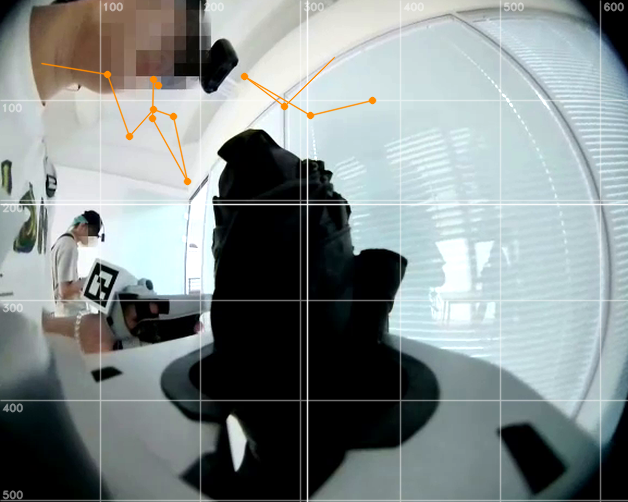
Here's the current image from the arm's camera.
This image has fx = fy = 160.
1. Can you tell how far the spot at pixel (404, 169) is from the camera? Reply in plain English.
From the lens, the spot at pixel (404, 169) is about 44.2 cm away.
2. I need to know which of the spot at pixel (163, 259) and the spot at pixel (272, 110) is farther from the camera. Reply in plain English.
Of the spot at pixel (163, 259) and the spot at pixel (272, 110), the more remote from the camera is the spot at pixel (163, 259).
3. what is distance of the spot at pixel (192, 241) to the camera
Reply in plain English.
The depth of the spot at pixel (192, 241) is 201.8 cm.
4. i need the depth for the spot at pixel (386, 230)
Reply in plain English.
Along the camera's viewing axis, the spot at pixel (386, 230) is 47.6 cm out.
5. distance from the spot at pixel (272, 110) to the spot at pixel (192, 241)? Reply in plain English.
distance from the spot at pixel (272, 110) to the spot at pixel (192, 241) is roughly 201.7 cm
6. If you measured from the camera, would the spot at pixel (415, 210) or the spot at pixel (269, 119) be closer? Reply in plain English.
In this photo, of the spot at pixel (415, 210) and the spot at pixel (269, 119), the one closer to the camera is the spot at pixel (415, 210).
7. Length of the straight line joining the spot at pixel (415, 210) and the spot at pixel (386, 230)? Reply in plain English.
As the crow flies, the spot at pixel (415, 210) to the spot at pixel (386, 230) is 10.1 cm.
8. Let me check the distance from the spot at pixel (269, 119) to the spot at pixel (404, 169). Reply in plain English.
Going straight from the spot at pixel (269, 119) to the spot at pixel (404, 169) covers 98.8 cm.
